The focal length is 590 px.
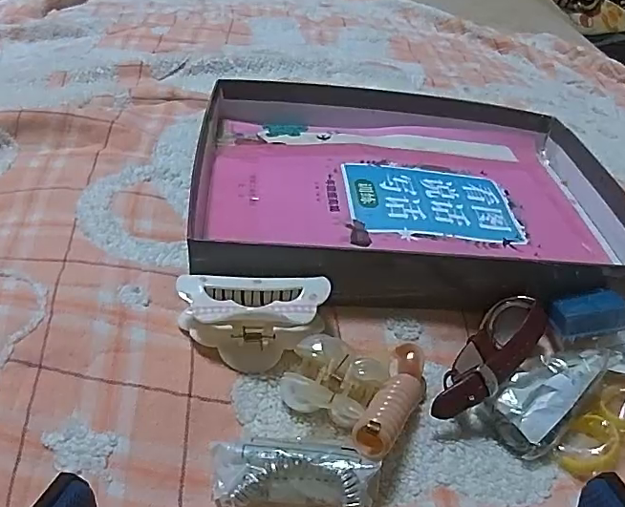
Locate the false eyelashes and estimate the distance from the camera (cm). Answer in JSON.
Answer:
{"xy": [297, 482], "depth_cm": 22.5}

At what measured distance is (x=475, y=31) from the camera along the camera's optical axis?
31.78 inches

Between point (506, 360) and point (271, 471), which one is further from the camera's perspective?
point (506, 360)

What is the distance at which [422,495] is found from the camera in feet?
0.79

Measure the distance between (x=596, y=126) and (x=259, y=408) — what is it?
1.774ft

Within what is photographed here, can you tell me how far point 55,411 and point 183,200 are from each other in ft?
0.58

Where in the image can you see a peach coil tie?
[390,406]

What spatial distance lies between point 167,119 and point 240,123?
0.06 metres

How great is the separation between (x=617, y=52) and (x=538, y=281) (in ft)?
5.45

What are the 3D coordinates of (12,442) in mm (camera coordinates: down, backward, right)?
(81, -231, -136)

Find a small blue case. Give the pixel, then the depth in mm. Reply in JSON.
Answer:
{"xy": [589, 317], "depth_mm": 301}

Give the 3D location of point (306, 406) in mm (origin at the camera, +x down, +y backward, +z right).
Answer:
(70, -265, -3)

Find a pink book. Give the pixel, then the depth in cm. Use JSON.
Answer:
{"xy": [393, 205], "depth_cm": 39.6}

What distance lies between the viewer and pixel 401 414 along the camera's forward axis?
247 mm

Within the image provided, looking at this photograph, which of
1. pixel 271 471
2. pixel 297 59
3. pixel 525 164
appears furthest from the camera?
pixel 297 59

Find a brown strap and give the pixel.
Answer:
[484,353]

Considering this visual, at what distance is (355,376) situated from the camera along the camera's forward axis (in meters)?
0.26

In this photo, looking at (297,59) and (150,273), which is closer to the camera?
(150,273)

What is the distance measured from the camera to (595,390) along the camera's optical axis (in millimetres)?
281

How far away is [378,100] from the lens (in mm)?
489

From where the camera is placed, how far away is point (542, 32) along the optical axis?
0.95 meters

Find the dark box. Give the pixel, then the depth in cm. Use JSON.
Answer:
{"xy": [617, 210], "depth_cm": 40.5}

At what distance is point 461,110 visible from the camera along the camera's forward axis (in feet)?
1.63
